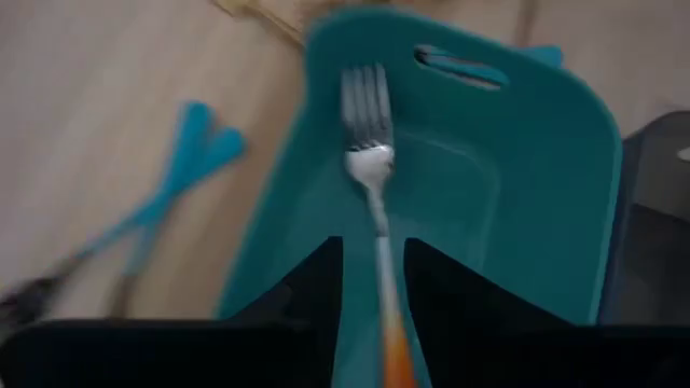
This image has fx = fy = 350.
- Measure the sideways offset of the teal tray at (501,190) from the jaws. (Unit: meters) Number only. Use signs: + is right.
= +0.083
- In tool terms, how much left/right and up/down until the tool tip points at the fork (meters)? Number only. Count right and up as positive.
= +0.000, +0.038
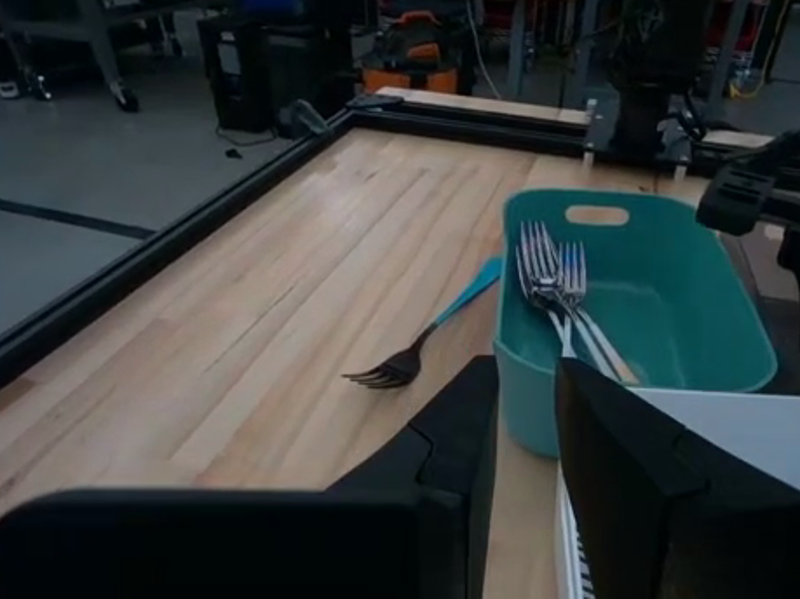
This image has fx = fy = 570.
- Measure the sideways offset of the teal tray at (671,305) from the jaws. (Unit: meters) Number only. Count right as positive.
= +0.135
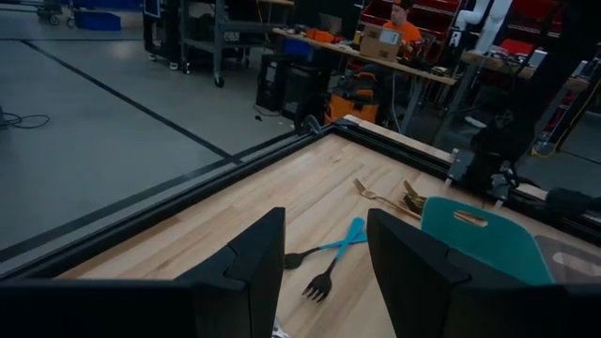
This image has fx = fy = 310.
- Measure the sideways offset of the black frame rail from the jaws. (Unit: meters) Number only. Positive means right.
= -0.274
